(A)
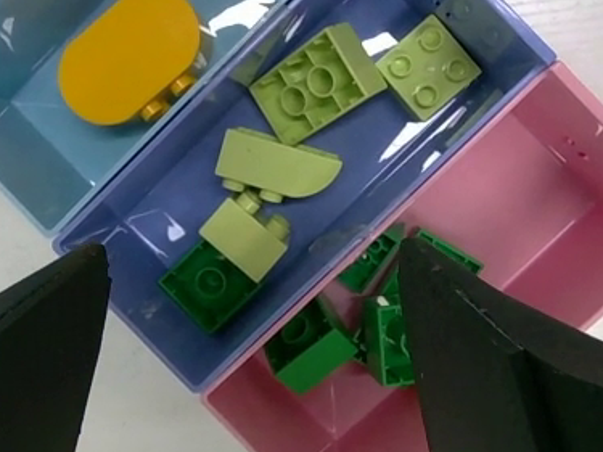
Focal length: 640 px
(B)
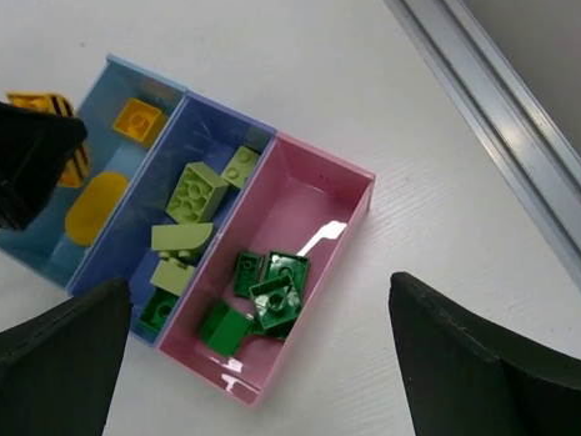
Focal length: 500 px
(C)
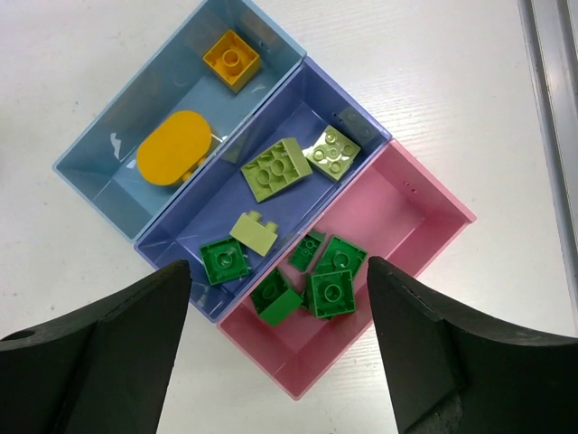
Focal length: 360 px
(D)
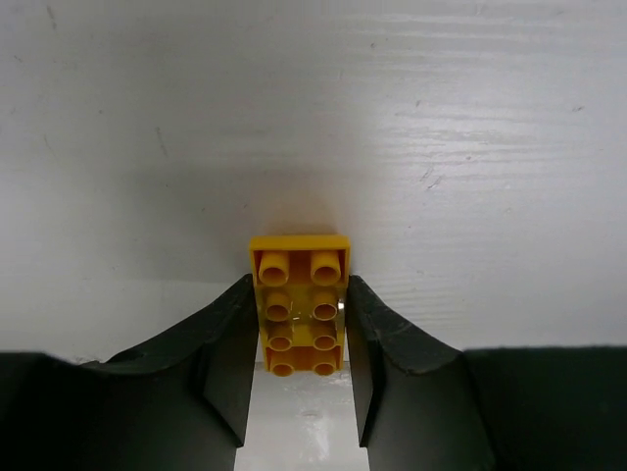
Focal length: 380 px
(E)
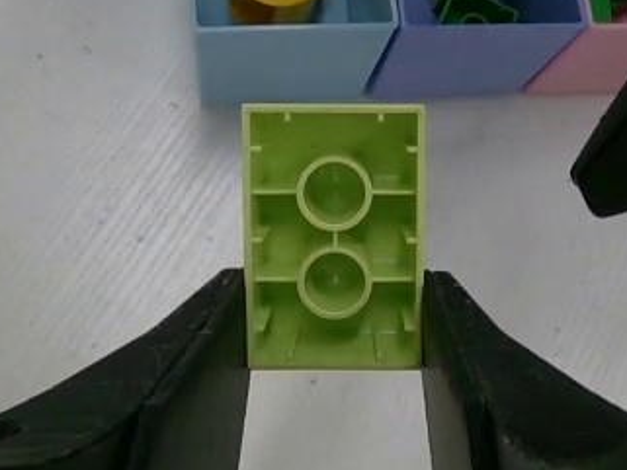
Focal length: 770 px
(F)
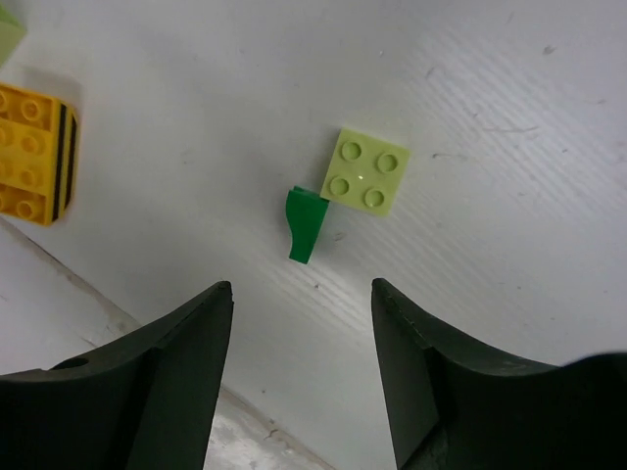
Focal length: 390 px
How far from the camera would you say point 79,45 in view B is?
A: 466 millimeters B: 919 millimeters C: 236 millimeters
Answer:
A
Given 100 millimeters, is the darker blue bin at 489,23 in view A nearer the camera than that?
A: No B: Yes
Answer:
A
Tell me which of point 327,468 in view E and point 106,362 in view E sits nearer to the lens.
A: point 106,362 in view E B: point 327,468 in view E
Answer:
A
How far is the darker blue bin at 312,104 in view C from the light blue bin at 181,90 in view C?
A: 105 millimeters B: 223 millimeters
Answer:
A
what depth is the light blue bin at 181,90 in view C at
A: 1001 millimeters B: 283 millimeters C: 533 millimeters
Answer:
B
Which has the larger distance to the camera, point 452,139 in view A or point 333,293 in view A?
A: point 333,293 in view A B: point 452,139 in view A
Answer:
A
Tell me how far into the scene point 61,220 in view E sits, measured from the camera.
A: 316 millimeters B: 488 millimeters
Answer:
A
